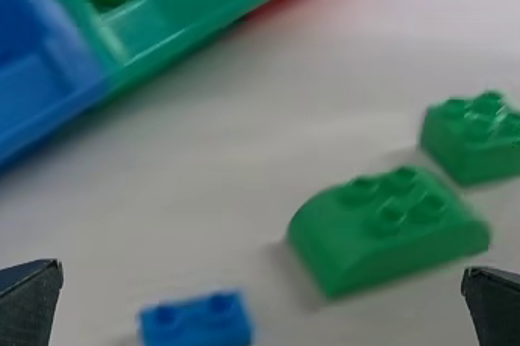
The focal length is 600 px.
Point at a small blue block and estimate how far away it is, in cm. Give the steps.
Location: (194, 327)
Edge pixels: (139, 339), (250, 317)
Apparent size = √((250 - 139)² + (339 - 317)²) = 113 px
Physical size ≈ 3.2 cm
Depth = focal length · physical size / apparent size = 600 · 3.2 / 113 = 17.0 cm
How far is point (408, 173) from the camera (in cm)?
20.2
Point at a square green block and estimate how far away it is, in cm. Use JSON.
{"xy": [479, 133], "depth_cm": 22.1}
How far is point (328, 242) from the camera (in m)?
0.190
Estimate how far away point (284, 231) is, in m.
0.211
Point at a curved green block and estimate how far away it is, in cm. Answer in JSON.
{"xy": [387, 227], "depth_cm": 18.2}
